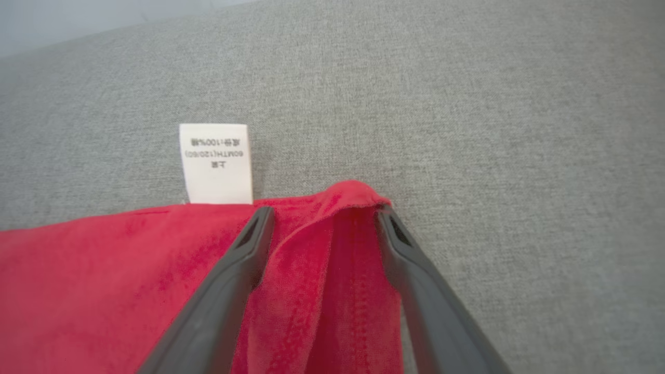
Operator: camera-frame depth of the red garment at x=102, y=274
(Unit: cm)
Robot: 10.9
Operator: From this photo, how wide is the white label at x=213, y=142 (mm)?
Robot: 27
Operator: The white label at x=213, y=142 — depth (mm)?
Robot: 100
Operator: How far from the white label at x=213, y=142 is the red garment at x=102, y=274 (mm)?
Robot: 78
